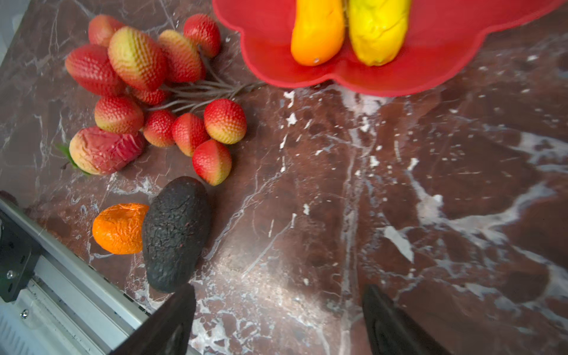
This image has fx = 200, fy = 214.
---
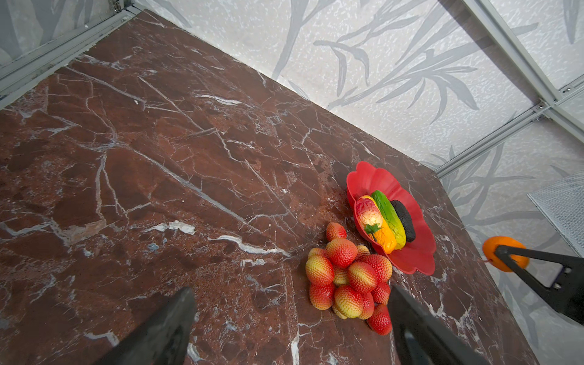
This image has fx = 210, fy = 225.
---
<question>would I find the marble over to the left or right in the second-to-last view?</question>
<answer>right</answer>
